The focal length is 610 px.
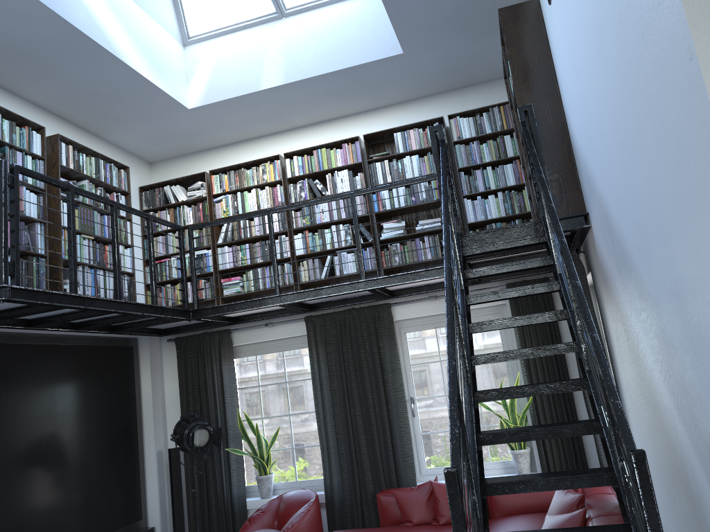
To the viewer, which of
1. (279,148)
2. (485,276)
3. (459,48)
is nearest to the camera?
(485,276)

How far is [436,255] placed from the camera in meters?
6.03

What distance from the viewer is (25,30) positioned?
4.61m

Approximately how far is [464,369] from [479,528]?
803 mm

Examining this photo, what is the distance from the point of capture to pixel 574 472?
251 centimetres

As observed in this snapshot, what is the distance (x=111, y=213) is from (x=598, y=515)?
13.9ft

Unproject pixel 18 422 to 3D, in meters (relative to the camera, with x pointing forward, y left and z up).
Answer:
(5.00, 2.74, -1.47)

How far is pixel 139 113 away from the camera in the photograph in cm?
615

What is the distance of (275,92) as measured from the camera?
6.09 meters

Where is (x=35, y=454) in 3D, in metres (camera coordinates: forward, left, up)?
(5.10, 2.66, -1.77)

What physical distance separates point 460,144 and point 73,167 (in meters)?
3.74

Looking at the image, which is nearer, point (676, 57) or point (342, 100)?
point (676, 57)

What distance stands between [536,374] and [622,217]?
3203 millimetres

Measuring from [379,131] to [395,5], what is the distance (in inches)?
66.1

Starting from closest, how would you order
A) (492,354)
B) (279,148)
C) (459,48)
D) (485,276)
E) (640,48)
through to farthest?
(640,48), (492,354), (485,276), (459,48), (279,148)

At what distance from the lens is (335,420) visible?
20.2 feet

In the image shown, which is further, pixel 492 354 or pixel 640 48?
pixel 492 354

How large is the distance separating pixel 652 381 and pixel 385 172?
385 cm

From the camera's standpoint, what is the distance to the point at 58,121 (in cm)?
597

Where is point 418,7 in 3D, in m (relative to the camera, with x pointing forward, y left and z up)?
(4.98, -0.51, 1.90)

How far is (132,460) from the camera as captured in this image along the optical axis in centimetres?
629

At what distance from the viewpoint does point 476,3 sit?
199 inches

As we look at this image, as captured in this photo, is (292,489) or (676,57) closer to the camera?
(676,57)
